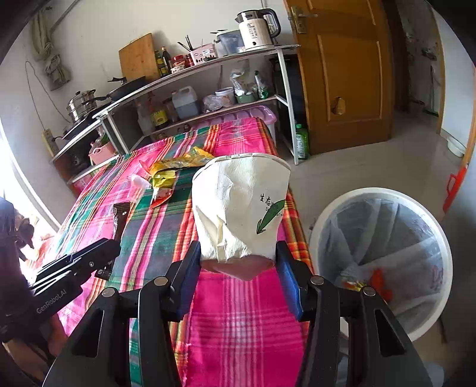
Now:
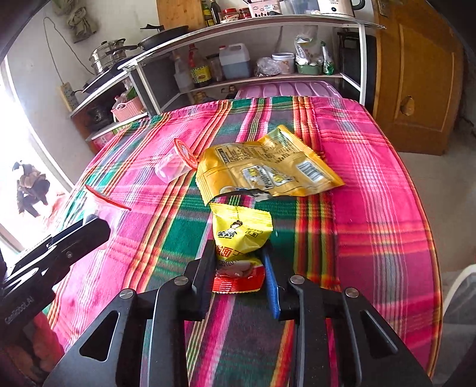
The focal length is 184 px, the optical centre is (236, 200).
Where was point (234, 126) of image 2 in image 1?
[173, 152]
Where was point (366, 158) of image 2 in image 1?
[240, 148]
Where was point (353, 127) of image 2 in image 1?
[241, 134]
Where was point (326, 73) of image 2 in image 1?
[262, 98]
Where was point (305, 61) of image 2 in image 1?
[242, 92]
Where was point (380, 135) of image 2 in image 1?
[258, 133]
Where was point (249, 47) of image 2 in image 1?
[196, 88]
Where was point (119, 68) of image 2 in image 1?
[93, 117]
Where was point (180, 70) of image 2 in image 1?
[142, 116]
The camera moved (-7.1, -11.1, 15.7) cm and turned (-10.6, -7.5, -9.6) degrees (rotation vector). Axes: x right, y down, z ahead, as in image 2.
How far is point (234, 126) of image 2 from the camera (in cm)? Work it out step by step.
Same point in image 1: (173, 152)
Lens distortion: too large to triangulate
Estimated depth ≈ 25.9 cm
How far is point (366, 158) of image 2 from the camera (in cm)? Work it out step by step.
Same point in image 1: (240, 148)
Lens distortion: too large to triangulate
Estimated depth ≈ 16.1 cm
